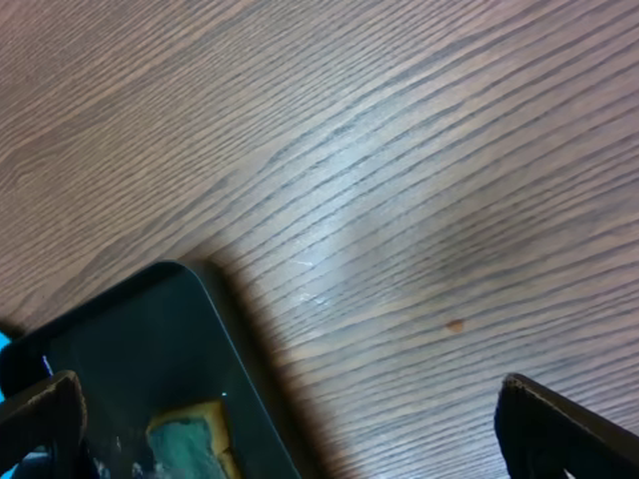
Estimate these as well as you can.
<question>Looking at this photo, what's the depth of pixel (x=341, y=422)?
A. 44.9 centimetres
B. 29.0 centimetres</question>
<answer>B</answer>
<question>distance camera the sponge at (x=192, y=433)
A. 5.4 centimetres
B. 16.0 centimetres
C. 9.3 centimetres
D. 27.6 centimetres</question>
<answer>D</answer>
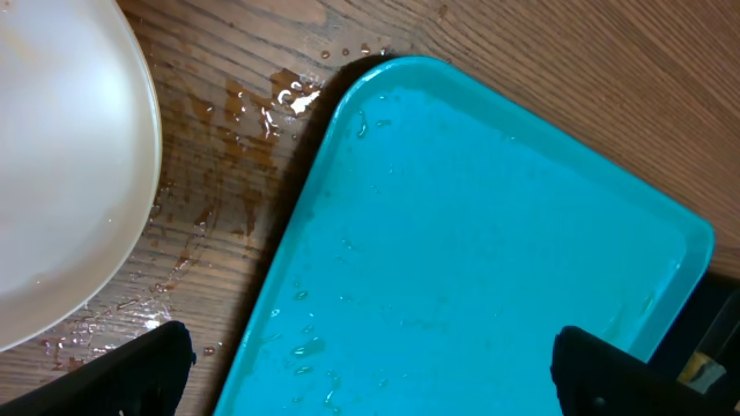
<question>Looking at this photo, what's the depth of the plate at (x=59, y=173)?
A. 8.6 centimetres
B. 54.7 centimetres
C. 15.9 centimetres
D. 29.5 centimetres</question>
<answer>C</answer>
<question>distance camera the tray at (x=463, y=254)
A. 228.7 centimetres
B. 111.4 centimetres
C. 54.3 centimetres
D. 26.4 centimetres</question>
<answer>D</answer>
